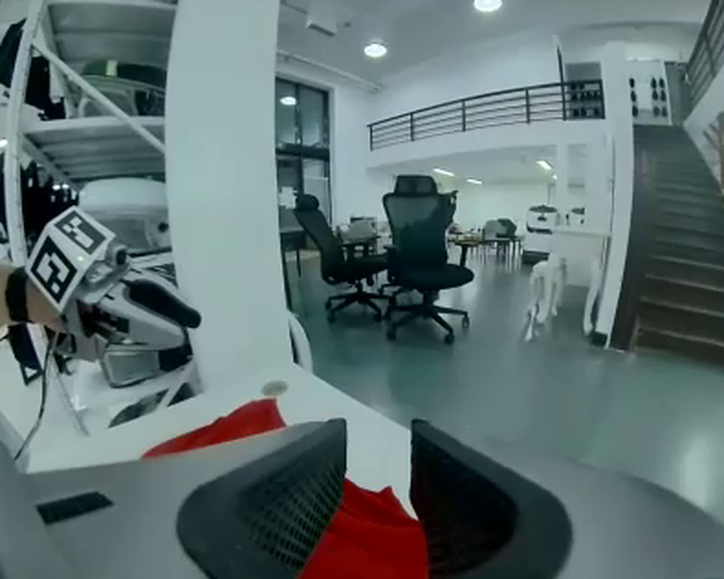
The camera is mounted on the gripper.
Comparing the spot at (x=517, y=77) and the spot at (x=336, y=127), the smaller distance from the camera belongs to the spot at (x=517, y=77).
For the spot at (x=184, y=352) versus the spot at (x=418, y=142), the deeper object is the spot at (x=418, y=142).
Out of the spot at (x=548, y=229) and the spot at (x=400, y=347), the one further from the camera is the spot at (x=548, y=229).
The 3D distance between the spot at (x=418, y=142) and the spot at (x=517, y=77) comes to 8.5 ft.
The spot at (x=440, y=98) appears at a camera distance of 17.7 ft.
